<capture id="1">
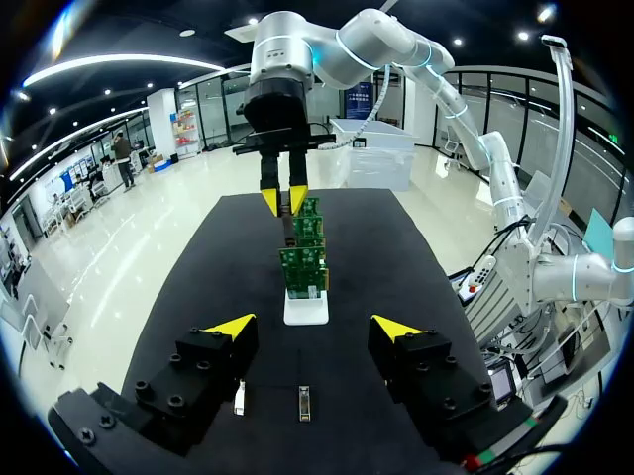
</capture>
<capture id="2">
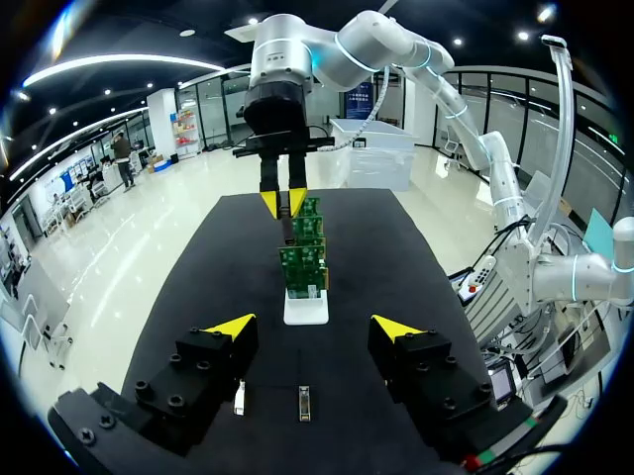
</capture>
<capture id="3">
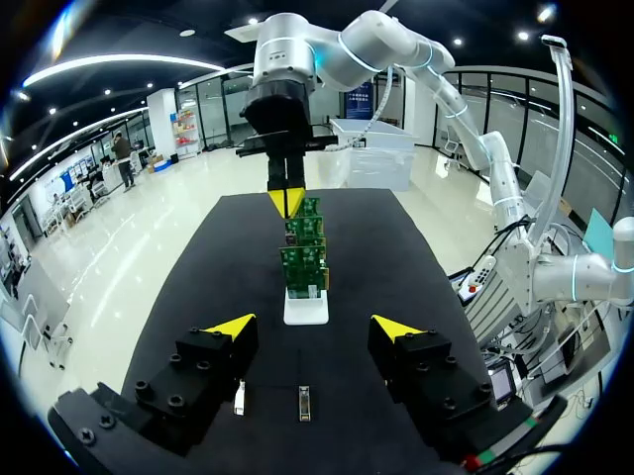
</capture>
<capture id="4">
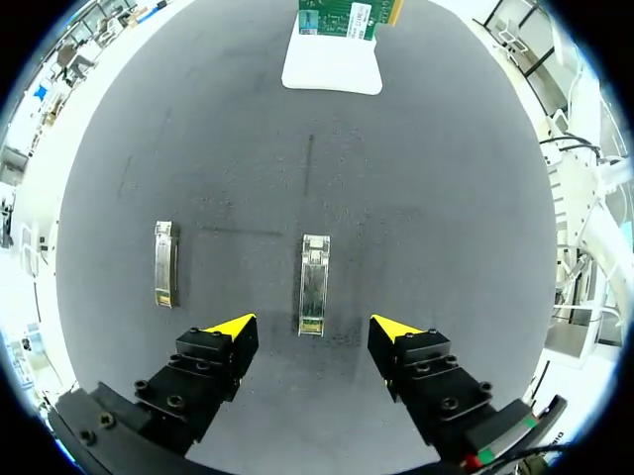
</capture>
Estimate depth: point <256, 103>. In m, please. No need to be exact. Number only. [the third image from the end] 0.2
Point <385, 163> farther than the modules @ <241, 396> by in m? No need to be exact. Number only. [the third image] 2.1
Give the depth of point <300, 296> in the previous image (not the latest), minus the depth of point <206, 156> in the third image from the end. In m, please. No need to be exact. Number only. -4.3
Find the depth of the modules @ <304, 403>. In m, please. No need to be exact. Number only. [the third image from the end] 0.2
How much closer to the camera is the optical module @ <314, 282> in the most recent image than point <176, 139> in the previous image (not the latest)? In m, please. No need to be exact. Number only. 4.3
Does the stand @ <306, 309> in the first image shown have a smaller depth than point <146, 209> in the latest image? No
